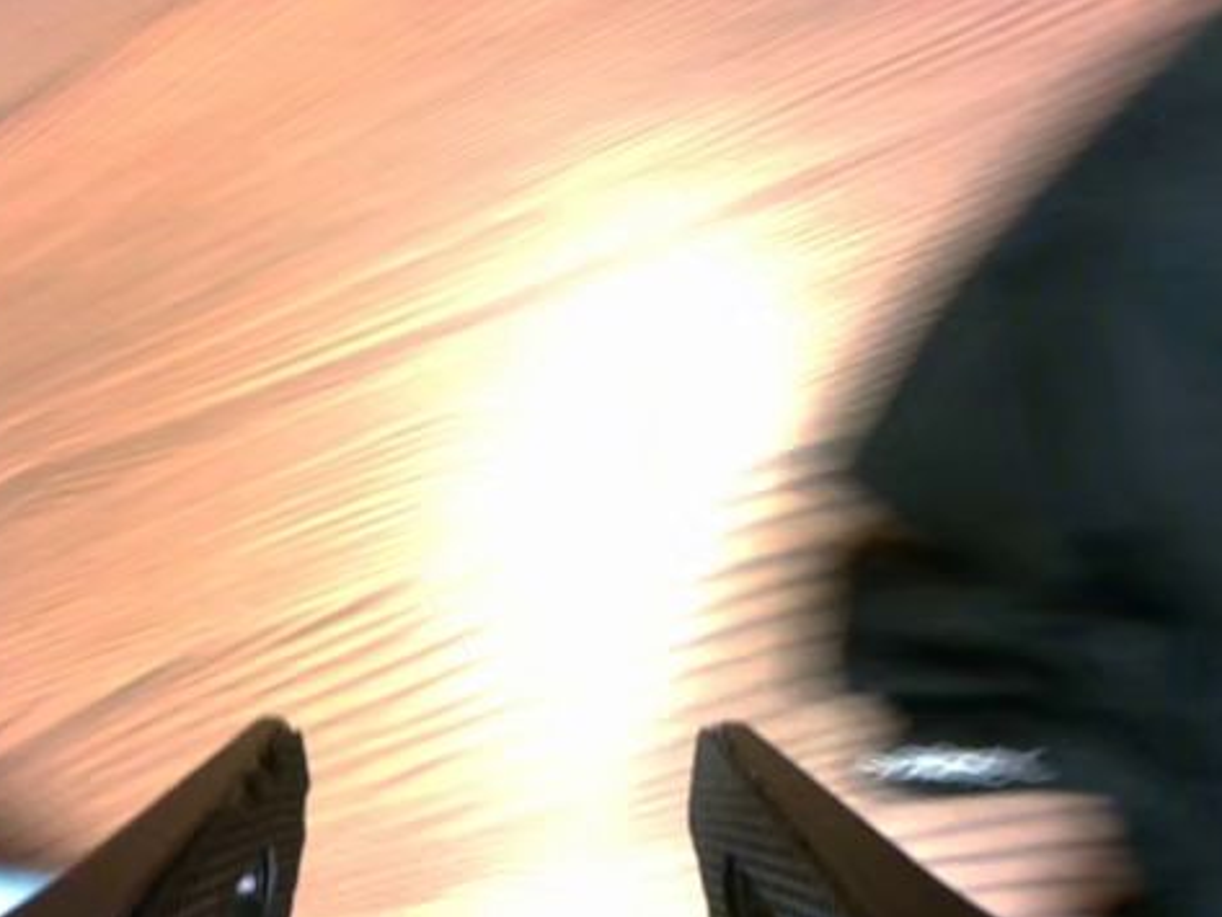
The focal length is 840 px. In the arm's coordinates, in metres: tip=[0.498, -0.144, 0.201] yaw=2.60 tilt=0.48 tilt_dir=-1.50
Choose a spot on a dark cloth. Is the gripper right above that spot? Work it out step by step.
Dark cloth: at (1091, 603)
Going straight down, the gripper lands at: (669, 536)
Gap right in the picture ≈ 0.126 m
Gap up in the picture ≈ -0.014 m
Picture right, in the arm's axes = (cos(yaw), sin(yaw)) = (cos(2.60), sin(2.60)) = (-0.857, 0.516)
Picture up, in the arm's axes = (-sin(yaw), cos(yaw)) = (-0.516, -0.857)
Move = gap right * picture right + gap up * picture up = 0.126 * (-0.857, 0.516) + (-0.014) * (-0.516, -0.857) = (-0.101, 0.077) m
New position = tip + move = (0.498, -0.144) + (-0.101, 0.077) = (0.397, -0.067) m
Distance to move = sqrt((-0.101)^2 + 0.077^2) = 0.127 m
Lined up (within 0.02 m)? 0.127 >= 0.02, so no
